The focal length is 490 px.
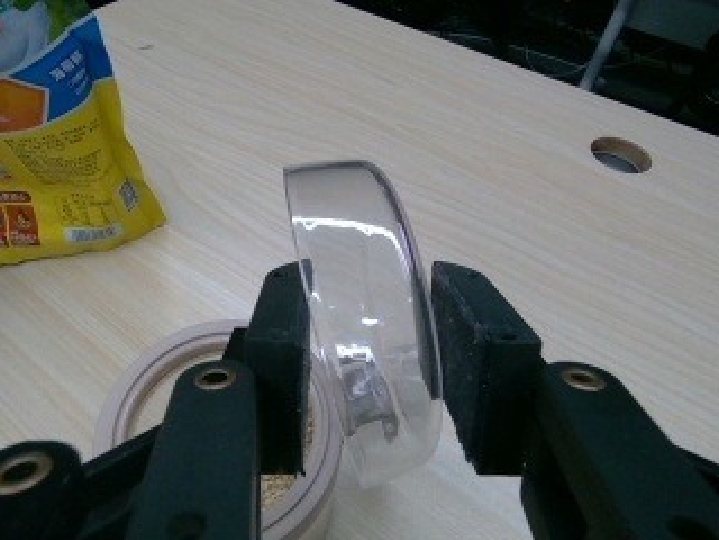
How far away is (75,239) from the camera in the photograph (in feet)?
0.968

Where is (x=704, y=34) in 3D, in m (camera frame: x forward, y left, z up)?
(1.379, -0.935, 0.639)

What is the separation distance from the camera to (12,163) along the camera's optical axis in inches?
9.87

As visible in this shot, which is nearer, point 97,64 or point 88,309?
point 97,64

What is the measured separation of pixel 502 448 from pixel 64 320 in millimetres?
280

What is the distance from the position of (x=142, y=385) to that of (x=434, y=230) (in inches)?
9.32

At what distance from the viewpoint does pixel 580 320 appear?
31.2 cm

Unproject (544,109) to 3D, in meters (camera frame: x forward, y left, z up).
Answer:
(0.465, -0.172, 0.150)

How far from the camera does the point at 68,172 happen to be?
25.9cm

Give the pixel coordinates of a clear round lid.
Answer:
(360,304)

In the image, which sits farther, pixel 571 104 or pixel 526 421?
pixel 571 104

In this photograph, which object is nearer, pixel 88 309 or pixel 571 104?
pixel 88 309

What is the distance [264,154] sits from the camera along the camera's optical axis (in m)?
0.389

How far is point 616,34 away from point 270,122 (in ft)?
4.695

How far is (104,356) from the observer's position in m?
0.266

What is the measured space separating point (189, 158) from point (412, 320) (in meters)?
0.333

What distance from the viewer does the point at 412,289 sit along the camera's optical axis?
0.096 m

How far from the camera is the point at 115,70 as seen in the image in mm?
451
